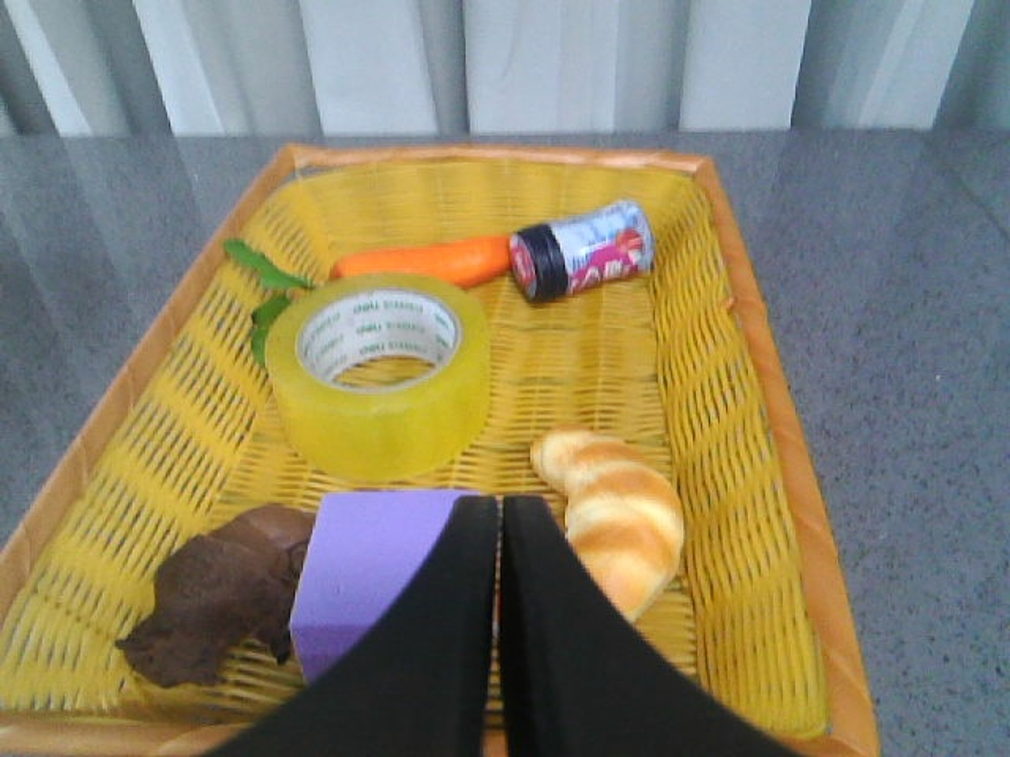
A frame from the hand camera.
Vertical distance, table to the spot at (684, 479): 1.7 centimeters.
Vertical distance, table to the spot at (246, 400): 1.7 centimeters.
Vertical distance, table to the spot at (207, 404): 3.7 centimeters.
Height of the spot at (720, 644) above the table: 2.7 centimeters.
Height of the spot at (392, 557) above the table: 7.2 centimeters.
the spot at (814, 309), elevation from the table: 0.0 centimeters.
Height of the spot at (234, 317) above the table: 4.6 centimeters.
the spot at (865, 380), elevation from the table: 0.0 centimeters.
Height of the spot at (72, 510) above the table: 6.9 centimeters.
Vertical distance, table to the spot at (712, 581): 2.7 centimeters.
